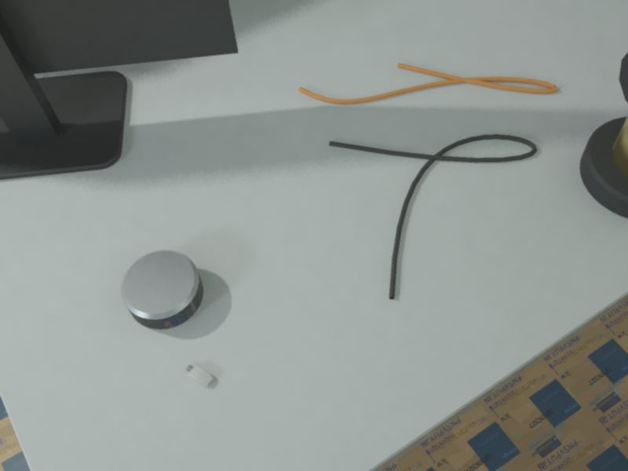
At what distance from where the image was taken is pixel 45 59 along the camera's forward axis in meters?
0.815

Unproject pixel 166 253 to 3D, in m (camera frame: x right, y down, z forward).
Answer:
(-0.163, 0.019, 0.758)

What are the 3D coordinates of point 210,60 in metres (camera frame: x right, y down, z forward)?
(-0.145, -0.247, 0.967)

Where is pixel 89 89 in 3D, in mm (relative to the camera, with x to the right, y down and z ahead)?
(-305, -198, 935)

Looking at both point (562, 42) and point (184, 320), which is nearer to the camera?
point (184, 320)

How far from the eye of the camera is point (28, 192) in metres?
0.858

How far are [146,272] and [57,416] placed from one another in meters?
0.171

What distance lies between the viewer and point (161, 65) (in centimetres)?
96.7

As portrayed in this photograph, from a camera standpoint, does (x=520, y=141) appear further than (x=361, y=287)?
Yes

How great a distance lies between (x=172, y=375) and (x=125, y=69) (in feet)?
1.539

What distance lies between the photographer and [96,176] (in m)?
0.866

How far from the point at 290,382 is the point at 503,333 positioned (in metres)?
0.229

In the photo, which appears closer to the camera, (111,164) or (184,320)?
(184,320)

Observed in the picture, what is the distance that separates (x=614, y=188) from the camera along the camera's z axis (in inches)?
30.35

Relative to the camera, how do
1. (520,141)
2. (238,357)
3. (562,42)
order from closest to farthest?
(238,357)
(520,141)
(562,42)

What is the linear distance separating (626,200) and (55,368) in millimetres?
649

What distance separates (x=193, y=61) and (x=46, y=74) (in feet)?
0.684

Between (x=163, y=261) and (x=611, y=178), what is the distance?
51.1cm

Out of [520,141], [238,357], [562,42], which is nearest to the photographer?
[238,357]

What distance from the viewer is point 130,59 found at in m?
0.826

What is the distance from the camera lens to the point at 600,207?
799 mm

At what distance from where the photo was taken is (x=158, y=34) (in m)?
0.799

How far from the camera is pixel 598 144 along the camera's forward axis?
0.805m
